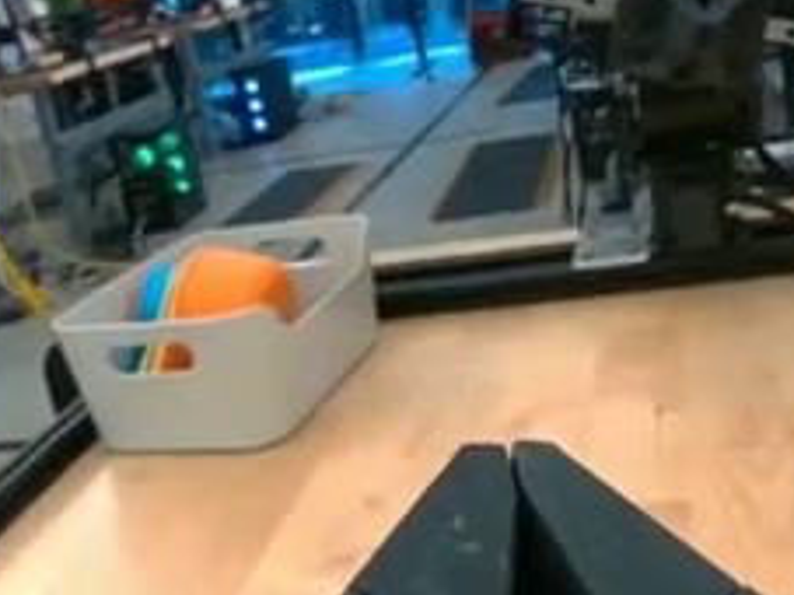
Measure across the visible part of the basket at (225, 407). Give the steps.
Actual span ≈ 18.7 cm
Edges: (69, 362), (374, 321)
Span in the image = √((374 - 69)² + (362 - 321)²) = 308 px
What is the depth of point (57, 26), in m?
4.832
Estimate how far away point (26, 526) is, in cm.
59.1
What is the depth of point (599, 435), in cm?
56.0
